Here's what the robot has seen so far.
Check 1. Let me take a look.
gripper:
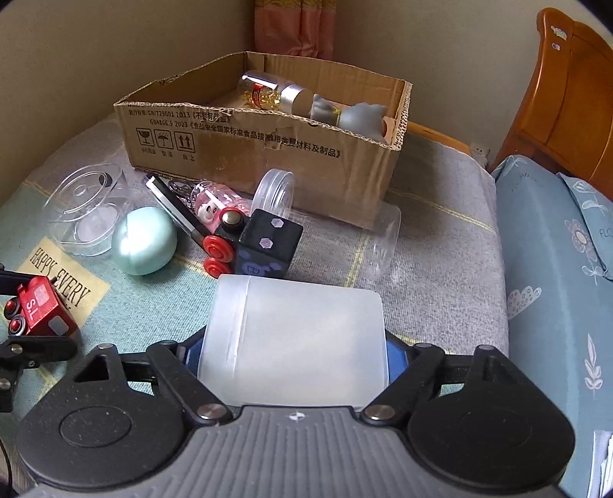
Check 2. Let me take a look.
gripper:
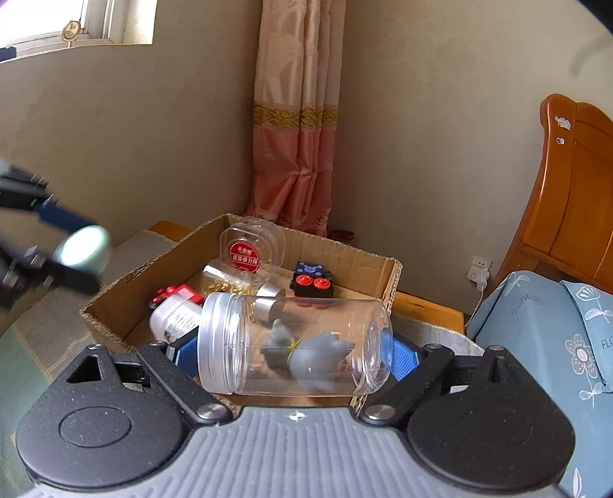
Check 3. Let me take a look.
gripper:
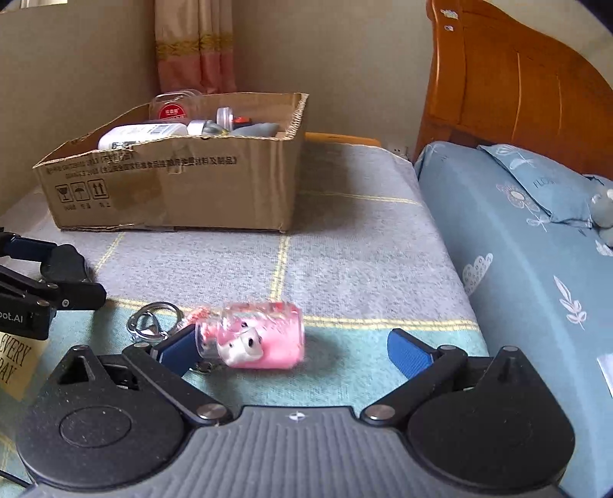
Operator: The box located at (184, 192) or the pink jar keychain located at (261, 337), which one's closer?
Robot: The pink jar keychain.
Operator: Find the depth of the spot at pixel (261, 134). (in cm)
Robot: 24.2 centimeters.
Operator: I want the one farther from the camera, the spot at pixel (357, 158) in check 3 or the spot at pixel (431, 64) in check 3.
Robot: The spot at pixel (431, 64) in check 3.
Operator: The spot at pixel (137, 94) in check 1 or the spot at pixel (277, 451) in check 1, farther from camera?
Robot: The spot at pixel (137, 94) in check 1.
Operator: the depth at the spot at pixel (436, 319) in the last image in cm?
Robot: 16.6 centimeters.
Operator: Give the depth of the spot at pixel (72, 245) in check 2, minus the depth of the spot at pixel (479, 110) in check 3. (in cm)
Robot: -59.3 centimeters.
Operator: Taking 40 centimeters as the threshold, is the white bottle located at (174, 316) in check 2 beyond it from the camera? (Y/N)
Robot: N.
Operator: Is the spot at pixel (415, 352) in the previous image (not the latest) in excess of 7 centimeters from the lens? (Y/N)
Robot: Y.
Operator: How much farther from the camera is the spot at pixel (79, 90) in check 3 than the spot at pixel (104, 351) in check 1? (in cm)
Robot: 32.4 centimeters.
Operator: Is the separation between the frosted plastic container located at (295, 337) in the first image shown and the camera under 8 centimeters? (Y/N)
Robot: N.
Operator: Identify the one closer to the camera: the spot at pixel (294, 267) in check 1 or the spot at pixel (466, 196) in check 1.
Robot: The spot at pixel (294, 267) in check 1.
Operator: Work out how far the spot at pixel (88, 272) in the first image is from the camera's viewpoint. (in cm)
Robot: 17.8 centimeters.
